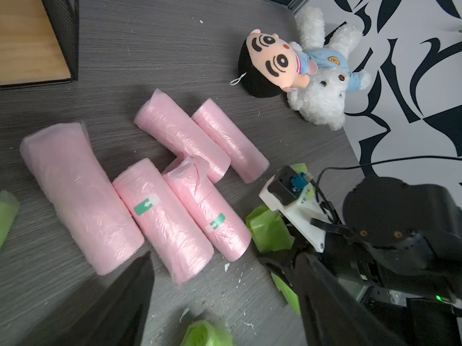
approx. length of the labelled pink roll at pixel column 64, row 166 (m): 0.138
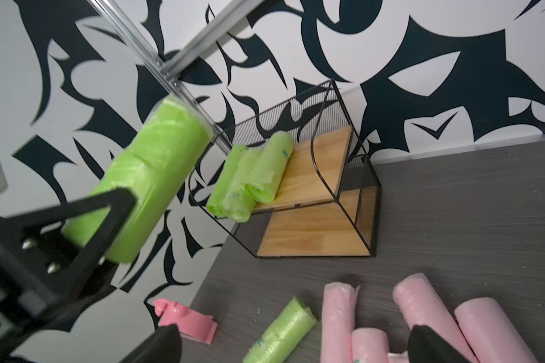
approx. length of the lime-green roll at pixel column 266, row 176 (m): 0.135
